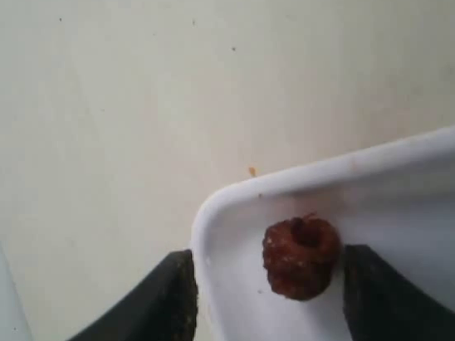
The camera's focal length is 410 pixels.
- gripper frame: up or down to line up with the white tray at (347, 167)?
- Up
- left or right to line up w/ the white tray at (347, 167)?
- Right
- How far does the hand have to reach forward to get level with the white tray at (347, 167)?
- 1.1 centimetres
